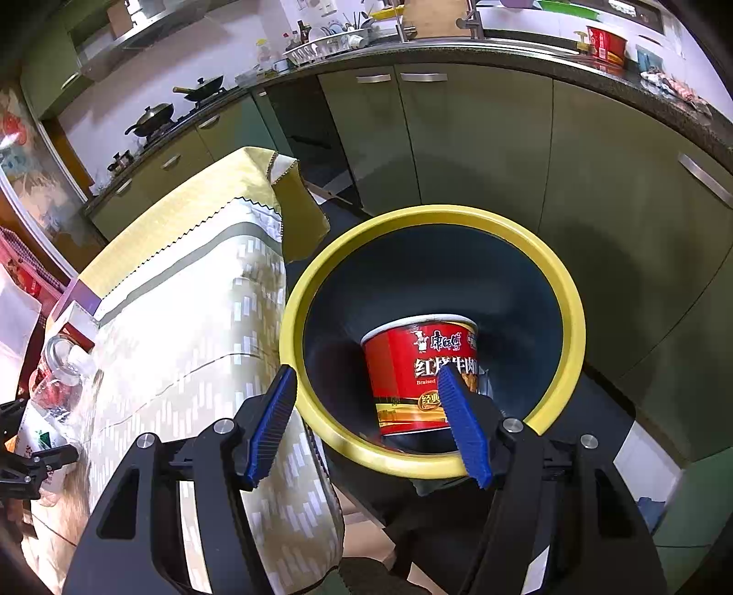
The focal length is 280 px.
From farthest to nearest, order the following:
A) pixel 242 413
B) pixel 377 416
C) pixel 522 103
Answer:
pixel 522 103
pixel 377 416
pixel 242 413

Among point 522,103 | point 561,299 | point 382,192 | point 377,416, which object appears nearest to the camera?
point 561,299

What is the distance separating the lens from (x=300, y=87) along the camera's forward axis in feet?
2.882

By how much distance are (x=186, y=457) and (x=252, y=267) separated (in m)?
0.173

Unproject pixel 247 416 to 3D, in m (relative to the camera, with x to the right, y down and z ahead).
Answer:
(-0.037, 0.037, 0.080)

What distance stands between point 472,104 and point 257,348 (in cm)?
59.9

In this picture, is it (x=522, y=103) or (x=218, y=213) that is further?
(x=522, y=103)

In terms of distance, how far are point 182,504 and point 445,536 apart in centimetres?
73.7

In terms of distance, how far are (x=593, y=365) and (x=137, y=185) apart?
2.275m

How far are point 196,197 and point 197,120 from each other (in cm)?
147.7

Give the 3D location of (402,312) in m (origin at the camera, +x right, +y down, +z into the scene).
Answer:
(0.040, 0.011, 0.294)

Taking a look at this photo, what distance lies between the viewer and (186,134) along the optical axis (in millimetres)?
1199

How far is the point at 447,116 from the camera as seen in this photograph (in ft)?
1.732

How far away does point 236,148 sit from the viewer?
145.3 cm

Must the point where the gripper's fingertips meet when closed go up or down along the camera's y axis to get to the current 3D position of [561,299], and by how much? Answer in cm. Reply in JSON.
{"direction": "up", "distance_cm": 3.8}

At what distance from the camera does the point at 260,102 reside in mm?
1270

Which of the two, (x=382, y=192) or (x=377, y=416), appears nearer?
(x=377, y=416)

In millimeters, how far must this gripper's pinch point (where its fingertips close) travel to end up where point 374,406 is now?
169

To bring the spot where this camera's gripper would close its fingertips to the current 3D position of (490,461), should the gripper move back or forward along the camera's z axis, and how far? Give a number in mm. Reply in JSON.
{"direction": "back", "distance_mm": 67}

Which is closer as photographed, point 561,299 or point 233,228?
point 561,299

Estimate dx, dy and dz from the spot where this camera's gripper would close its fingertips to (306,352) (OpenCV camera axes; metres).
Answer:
(-0.047, 0.004, 0.090)

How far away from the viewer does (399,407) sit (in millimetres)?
250

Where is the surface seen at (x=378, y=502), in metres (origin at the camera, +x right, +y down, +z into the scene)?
(0.042, 0.561, 0.643)

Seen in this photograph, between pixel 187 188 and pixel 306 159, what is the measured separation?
3.974 ft

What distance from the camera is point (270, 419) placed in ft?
0.268

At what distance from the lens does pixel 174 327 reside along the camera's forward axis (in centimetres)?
18.7

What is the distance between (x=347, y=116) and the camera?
0.822 m
